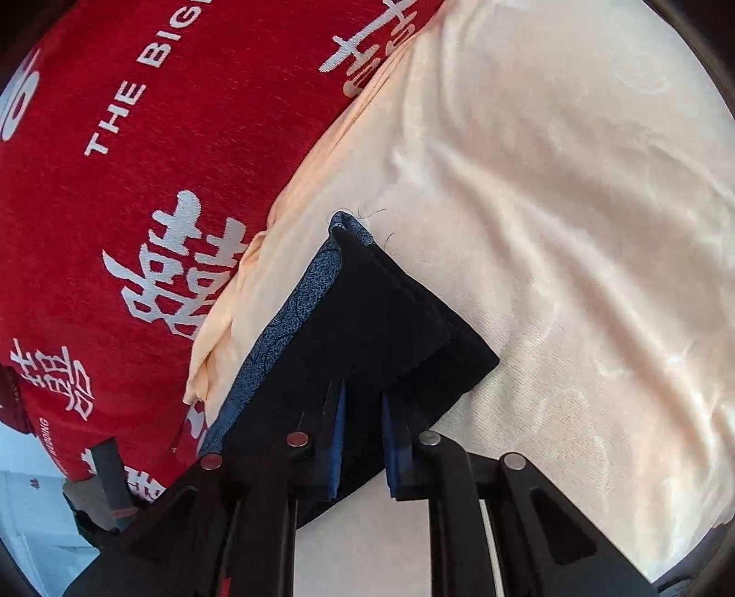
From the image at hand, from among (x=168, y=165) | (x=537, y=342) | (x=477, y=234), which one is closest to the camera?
(x=537, y=342)

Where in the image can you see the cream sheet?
(573,229)

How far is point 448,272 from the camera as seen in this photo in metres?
0.165

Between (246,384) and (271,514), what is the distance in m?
0.184

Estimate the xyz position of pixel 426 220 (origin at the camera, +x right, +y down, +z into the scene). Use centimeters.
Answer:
(4.5, -6.4, 18.2)

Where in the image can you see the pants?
[367, 321]

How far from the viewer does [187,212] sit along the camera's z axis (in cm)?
24.9

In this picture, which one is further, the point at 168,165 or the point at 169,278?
the point at 169,278

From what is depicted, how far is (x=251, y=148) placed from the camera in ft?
0.794

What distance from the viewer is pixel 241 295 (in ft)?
1.060

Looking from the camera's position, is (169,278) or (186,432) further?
(186,432)

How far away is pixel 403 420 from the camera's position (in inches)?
3.60

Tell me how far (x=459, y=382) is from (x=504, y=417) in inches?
1.23

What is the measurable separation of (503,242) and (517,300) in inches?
1.40

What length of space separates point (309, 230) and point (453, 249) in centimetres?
14.5

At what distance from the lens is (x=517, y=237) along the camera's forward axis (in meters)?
0.140

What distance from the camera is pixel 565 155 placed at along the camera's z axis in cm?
11.8

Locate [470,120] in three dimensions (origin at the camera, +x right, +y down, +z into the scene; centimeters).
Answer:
(8.3, -14.7, 16.7)

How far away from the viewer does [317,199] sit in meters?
0.262
